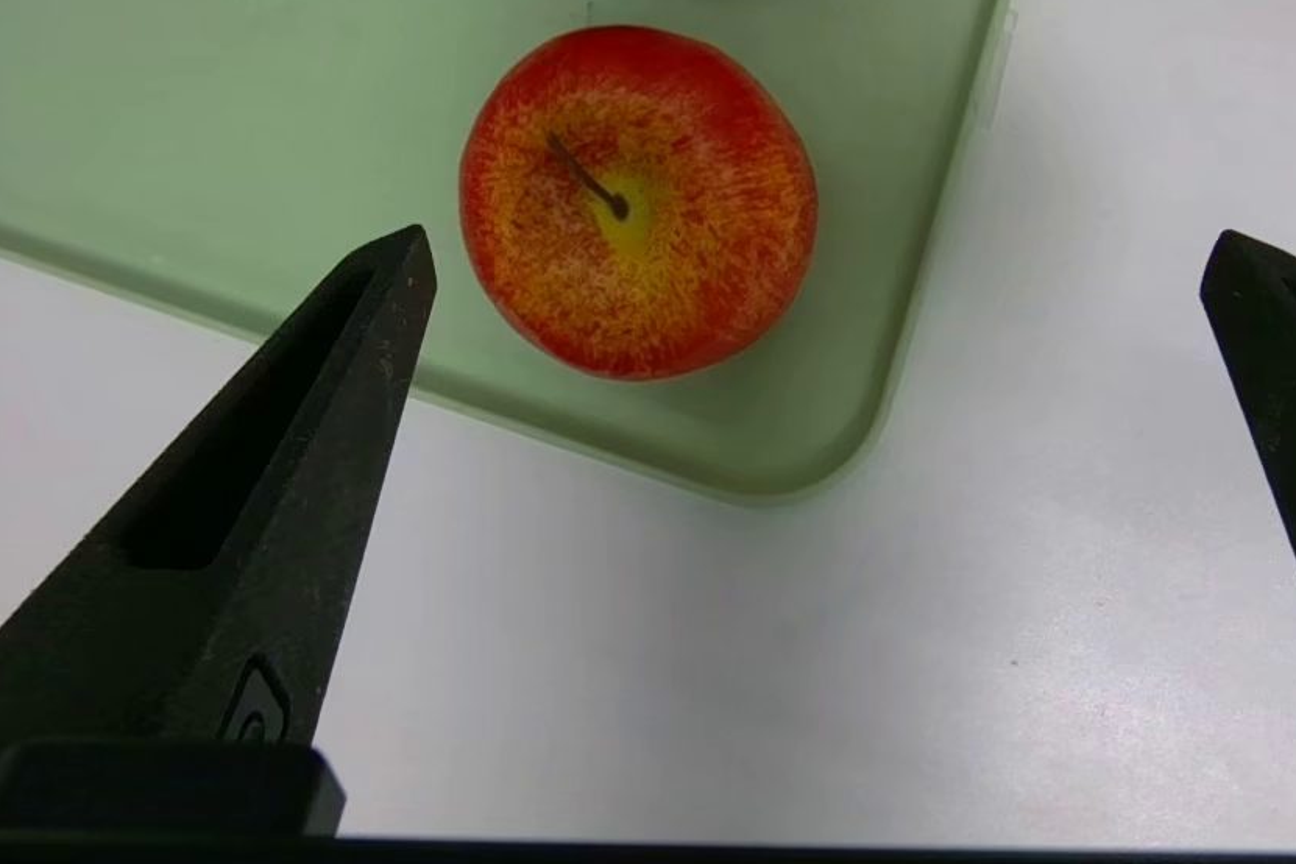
<question>Camera distance of the green tray at (161,3)?
(1) 67 cm (2) 31 cm</question>
<answer>(2) 31 cm</answer>
<question>Does the apple at (638,180) have a width larger than 3 cm?
(1) Yes (2) No</question>
<answer>(1) Yes</answer>
<question>Tell me how far it is between the apple at (638,180) and the green tray at (161,3).
(1) 9 cm (2) 4 cm (3) 19 cm (4) 43 cm</question>
<answer>(3) 19 cm</answer>
<question>Need depth of the apple at (638,180) from the camera.
(1) 21 cm (2) 10 cm (3) 31 cm (4) 14 cm</question>
<answer>(1) 21 cm</answer>
